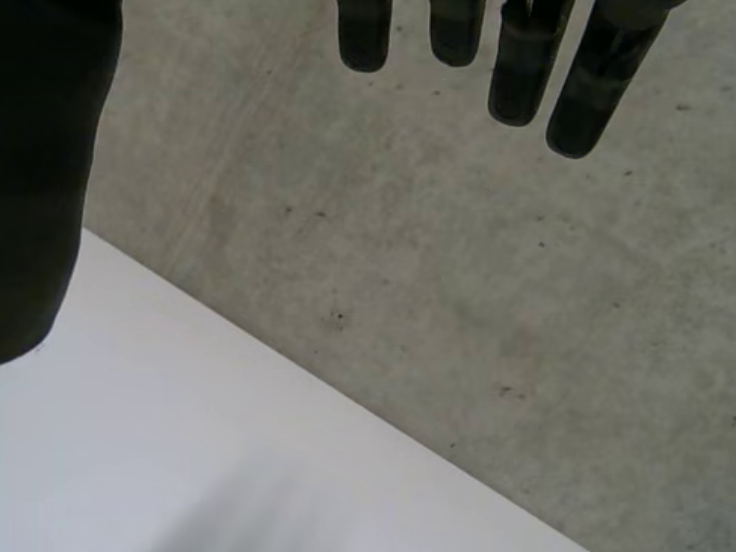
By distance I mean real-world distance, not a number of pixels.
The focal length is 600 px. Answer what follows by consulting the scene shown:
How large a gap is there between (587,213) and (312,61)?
1.098ft

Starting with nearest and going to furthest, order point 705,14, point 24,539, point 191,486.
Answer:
1. point 24,539
2. point 191,486
3. point 705,14

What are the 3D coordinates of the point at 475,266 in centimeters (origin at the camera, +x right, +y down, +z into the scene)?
(11.5, -1.0, 65.1)

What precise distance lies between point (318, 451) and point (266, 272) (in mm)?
225

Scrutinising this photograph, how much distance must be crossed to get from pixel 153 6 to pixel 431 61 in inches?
12.88

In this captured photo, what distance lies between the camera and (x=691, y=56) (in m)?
0.58

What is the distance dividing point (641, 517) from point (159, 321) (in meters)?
0.56

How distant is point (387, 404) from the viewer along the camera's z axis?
69.0 cm

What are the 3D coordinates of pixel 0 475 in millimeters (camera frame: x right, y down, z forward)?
(-226, 123, 353)

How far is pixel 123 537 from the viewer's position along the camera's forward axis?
1.196ft

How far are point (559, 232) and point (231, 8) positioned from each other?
0.43m

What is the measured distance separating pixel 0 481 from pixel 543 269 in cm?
51.8

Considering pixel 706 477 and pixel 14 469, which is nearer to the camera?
pixel 14 469

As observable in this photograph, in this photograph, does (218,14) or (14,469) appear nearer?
(14,469)

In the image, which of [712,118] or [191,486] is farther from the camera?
[712,118]

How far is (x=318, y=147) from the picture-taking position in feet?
2.17

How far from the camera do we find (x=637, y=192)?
2.008 feet

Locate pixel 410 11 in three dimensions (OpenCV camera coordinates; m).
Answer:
(0.044, -0.277, 0.625)

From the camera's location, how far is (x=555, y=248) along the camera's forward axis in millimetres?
634

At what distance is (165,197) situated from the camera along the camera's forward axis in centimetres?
70.3

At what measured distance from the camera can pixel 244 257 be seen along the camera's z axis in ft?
2.28

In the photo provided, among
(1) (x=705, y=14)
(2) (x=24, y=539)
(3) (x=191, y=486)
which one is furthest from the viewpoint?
(1) (x=705, y=14)

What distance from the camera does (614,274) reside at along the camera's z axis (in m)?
0.63
